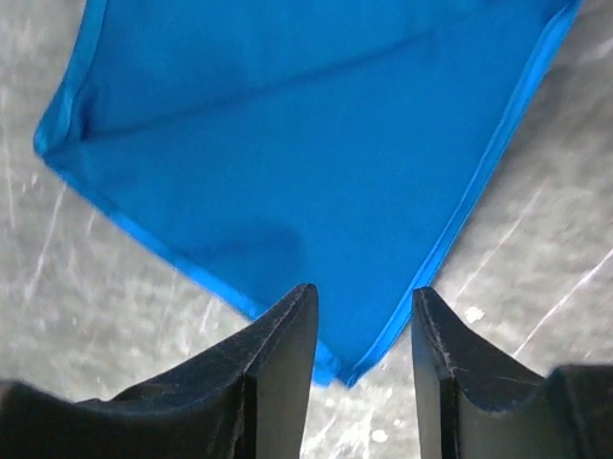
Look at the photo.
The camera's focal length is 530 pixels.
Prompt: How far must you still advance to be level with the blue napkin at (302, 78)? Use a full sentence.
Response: The approach depth from the fingertips to the blue napkin at (302, 78) is about 15.0 cm.

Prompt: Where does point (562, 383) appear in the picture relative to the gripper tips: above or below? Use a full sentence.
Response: In the picture, point (562, 383) is below the gripper tips.

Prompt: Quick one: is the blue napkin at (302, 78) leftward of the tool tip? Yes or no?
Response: Yes

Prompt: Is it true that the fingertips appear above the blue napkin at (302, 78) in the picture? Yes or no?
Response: No.

